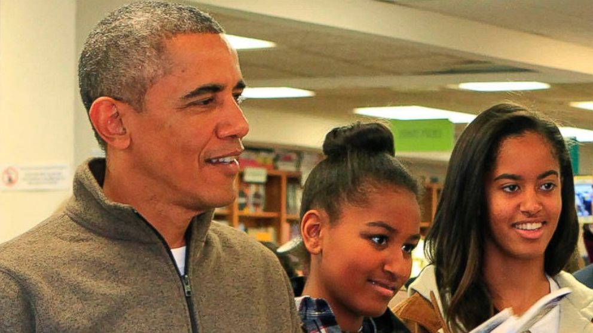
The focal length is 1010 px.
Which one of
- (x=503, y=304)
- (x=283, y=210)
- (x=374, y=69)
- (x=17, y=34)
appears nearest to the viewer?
(x=503, y=304)

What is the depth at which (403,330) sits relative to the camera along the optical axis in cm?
220

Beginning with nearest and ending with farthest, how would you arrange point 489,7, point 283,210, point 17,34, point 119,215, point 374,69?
1. point 119,215
2. point 17,34
3. point 489,7
4. point 374,69
5. point 283,210

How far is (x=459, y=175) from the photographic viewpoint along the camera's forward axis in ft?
7.59

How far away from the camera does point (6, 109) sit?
4.46 meters

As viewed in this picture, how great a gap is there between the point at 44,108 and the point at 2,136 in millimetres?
225

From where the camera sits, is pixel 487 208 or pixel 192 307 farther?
pixel 487 208

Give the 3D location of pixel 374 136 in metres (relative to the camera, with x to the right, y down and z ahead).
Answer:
(0.18, -0.07, 2.28)

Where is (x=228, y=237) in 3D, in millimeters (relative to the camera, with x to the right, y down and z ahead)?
(-113, 118, 1682)

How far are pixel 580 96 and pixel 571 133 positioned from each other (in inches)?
125

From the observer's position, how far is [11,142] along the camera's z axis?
14.8 feet

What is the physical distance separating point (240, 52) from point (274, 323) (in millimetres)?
6042

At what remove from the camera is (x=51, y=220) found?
4.92 ft

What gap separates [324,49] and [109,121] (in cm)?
583

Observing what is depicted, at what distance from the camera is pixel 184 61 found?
150 centimetres

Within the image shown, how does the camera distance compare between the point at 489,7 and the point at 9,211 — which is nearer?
the point at 9,211

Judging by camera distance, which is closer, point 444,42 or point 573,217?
point 573,217

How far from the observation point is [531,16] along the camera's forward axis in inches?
249

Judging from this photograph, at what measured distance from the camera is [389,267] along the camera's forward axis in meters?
2.08

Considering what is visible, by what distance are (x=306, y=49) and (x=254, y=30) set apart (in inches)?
31.4

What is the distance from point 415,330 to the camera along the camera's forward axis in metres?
2.30

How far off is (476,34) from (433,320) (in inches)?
182

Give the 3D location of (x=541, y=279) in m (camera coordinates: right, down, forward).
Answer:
(0.56, 0.26, 2.31)
